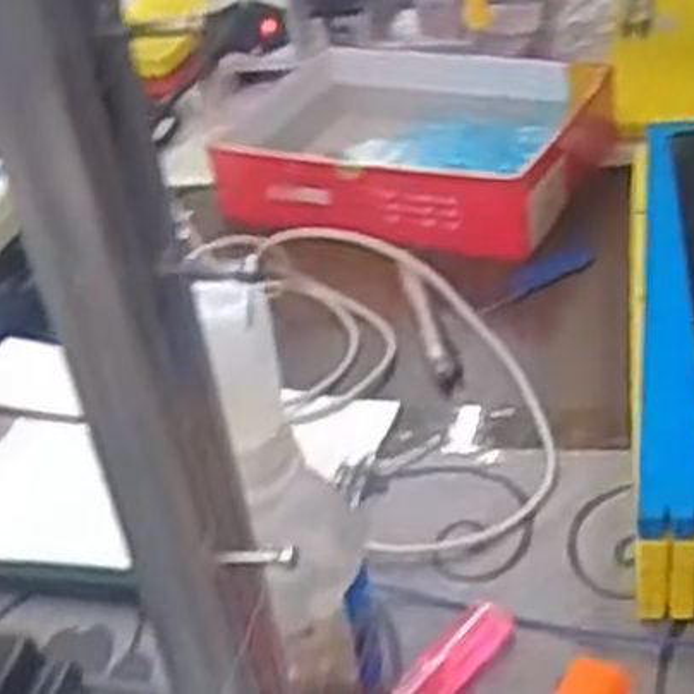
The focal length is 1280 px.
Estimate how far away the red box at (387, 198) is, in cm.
81.5
